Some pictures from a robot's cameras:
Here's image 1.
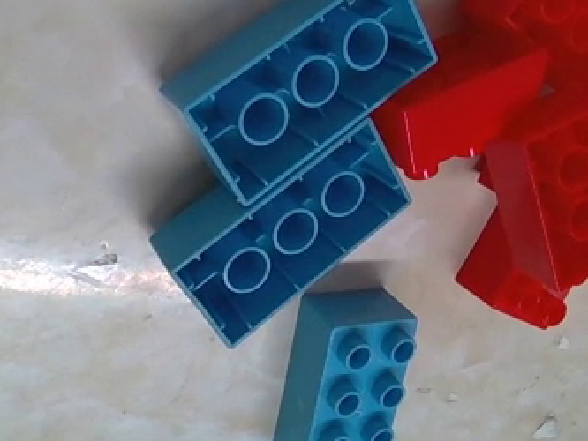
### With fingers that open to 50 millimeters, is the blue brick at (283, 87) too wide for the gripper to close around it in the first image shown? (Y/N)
N

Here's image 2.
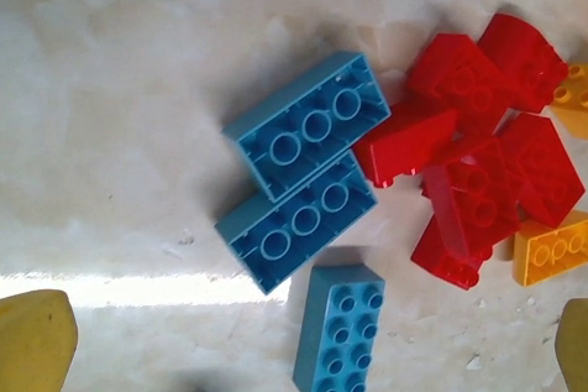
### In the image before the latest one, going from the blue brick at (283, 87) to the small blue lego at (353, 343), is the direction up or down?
down

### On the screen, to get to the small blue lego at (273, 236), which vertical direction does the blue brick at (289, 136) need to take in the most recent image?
down

